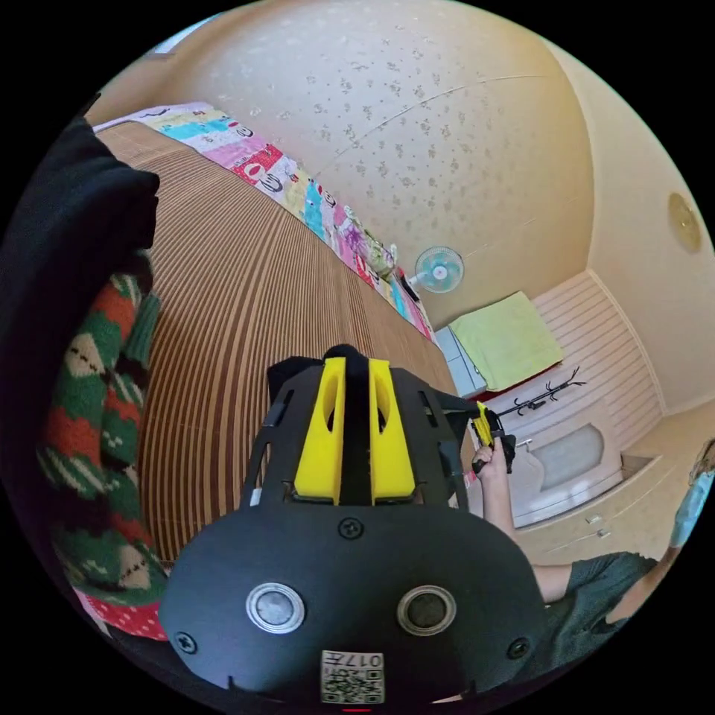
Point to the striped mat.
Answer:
(246, 313)

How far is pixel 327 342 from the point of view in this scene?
0.580 m
